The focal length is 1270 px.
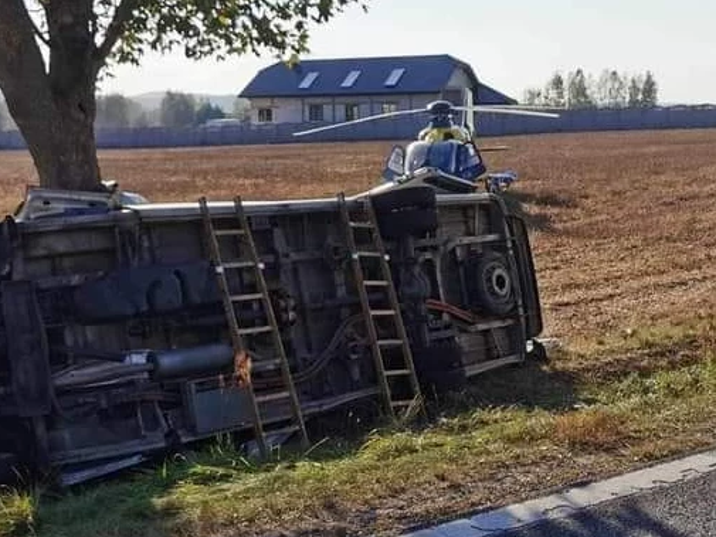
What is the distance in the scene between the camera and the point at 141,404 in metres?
8.80

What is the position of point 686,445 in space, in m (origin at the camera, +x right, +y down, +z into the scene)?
(1.94, 1.04, 7.47)

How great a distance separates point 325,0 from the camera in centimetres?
1178

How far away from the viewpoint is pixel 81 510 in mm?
7080

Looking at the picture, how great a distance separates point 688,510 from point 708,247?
1466 cm

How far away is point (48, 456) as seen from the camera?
8.22 metres

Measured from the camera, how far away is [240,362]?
9111 mm

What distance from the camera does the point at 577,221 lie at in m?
26.0

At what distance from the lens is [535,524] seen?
6.08 metres

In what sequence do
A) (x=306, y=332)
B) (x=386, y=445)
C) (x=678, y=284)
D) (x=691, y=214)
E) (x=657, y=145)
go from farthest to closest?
(x=657, y=145) → (x=691, y=214) → (x=678, y=284) → (x=306, y=332) → (x=386, y=445)

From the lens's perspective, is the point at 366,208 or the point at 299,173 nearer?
the point at 366,208

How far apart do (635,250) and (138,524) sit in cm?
1530

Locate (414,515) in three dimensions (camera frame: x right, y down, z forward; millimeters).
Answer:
(281, 1217, 6303)

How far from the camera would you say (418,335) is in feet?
34.6

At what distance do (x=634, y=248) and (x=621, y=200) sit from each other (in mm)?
10207

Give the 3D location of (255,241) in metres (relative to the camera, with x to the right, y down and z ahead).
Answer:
(-0.79, -0.21, 9.88)

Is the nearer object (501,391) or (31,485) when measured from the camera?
(31,485)

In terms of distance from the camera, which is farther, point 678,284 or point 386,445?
point 678,284

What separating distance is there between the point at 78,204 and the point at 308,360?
84.0 inches

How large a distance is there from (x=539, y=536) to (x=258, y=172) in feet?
150

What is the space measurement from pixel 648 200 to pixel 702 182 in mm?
5879

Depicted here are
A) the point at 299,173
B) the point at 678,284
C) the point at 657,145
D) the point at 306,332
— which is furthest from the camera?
the point at 657,145

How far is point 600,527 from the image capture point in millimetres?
6011
